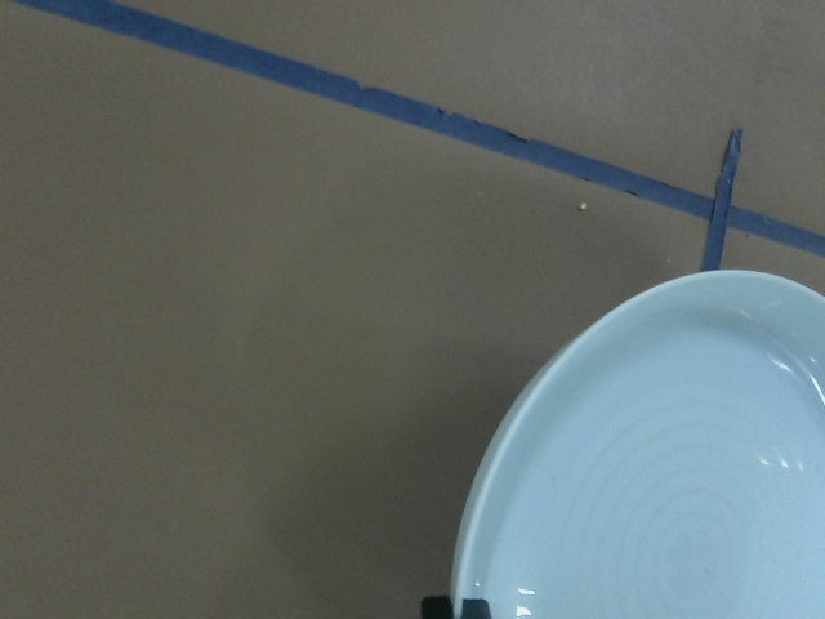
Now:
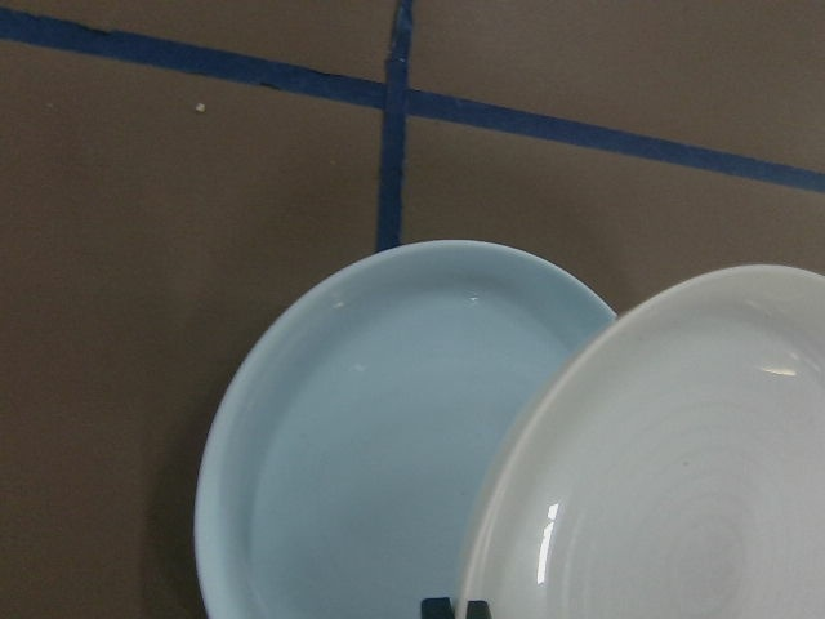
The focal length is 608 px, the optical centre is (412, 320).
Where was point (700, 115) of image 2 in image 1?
out of view
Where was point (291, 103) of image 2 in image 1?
[646, 209]
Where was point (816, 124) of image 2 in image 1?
out of view
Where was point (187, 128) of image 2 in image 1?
[570, 221]
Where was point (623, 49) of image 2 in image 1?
out of view
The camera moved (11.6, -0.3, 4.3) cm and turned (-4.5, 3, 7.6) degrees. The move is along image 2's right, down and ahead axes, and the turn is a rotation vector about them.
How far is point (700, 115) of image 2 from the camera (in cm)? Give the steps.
Match in image 1: out of view, so can't triangulate
Estimated depth ≈ 26.6 cm
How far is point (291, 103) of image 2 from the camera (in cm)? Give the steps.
Match in image 1: (646, 209)
Lens distortion: small
Corrected for the turn = (646, 209) rotated by (4.5, -3, -7.6) degrees = (595, 133)
Parallax in x = 595 - 291 = 304 px
Pixels from centre = 595 - 412 = 183 px
Depth = (focal length · move right - pixels from centre · move ahead) / parallax = (608 · 11.6 - 183 · 4.3) / 304 = (7052.8 - 786.9) / 304 = 6265.9 / 304 = 20.6 cm
